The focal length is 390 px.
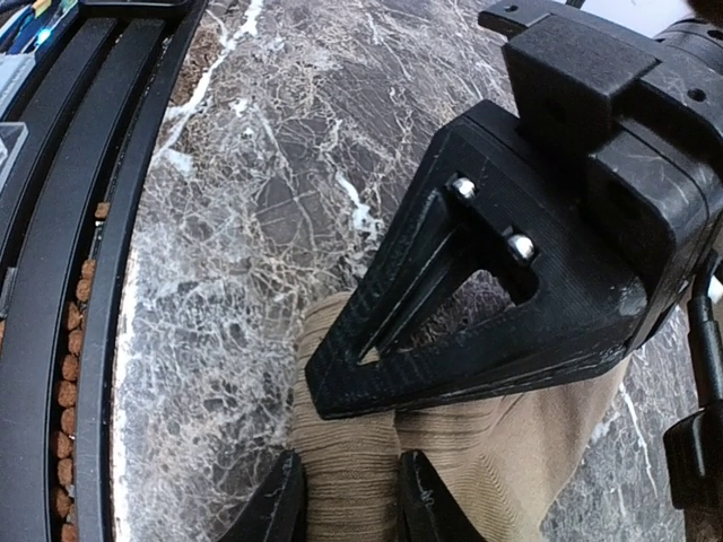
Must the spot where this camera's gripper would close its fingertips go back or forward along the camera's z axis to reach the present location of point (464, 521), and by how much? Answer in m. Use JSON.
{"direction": "back", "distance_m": 0.032}

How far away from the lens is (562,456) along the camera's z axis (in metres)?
0.127

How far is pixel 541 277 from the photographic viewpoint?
66 millimetres

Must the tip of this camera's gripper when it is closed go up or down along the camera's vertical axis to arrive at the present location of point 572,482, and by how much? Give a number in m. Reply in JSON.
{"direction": "down", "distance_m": 0.037}

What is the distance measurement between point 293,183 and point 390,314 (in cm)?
7.5

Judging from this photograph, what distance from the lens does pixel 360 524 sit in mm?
84

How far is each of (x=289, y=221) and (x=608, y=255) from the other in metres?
0.106

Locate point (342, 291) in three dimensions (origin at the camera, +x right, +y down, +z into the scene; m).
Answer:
(-0.003, 0.007, 0.131)

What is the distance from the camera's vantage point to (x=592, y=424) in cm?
14.1

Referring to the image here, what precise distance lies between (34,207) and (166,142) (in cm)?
5.8

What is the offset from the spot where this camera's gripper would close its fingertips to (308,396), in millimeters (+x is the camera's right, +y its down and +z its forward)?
(-12, -17, 11)

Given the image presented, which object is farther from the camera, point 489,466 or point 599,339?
point 489,466

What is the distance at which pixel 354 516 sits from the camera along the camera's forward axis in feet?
0.278

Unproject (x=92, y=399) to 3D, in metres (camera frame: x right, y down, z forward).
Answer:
(-0.075, 0.037, 0.091)

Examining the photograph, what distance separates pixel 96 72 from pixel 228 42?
0.072m

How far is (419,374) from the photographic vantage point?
8.0cm

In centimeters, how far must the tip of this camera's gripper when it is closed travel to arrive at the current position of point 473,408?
4.5

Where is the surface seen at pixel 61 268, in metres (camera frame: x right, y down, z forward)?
(-0.095, -0.001, 0.102)

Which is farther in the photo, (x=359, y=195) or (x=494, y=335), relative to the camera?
(x=359, y=195)

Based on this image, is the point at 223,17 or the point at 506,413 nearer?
the point at 506,413

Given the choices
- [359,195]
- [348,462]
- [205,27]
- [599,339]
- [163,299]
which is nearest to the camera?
[599,339]

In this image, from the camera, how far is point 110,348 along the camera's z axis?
0.099 meters

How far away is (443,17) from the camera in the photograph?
28.2cm

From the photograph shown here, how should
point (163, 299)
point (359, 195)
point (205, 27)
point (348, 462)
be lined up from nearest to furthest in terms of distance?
point (348, 462), point (163, 299), point (359, 195), point (205, 27)

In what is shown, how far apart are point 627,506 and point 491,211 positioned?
0.568 ft

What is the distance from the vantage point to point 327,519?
85 mm

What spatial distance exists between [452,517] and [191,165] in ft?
0.459
